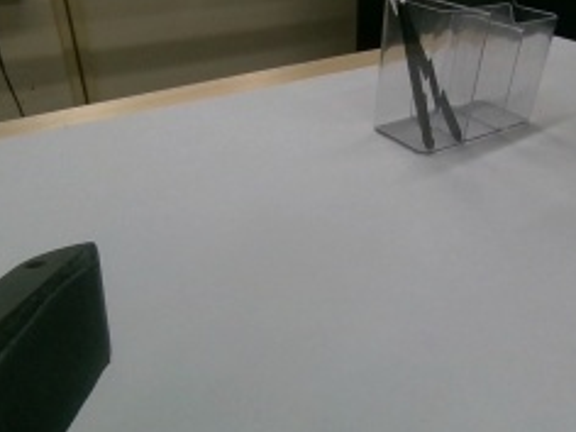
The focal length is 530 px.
1. What's the camera's distance to the point at (543, 186) (m)? No need to be exact.
0.35m
2. What is the distance between the camera and the point at (59, 106) (m)? No need to be exact.
1.45m
3. Tell me the distance between the camera and the point at (511, 15). Use m. No need to be exact.
0.41m
4. I'm wondering how far the point at (123, 233) is from the point at (391, 123). Use m. No need to be exact.
0.21m
5. Tell me the distance from the viewpoint to the point at (391, 123). Use m. No need to be exact.
0.40m
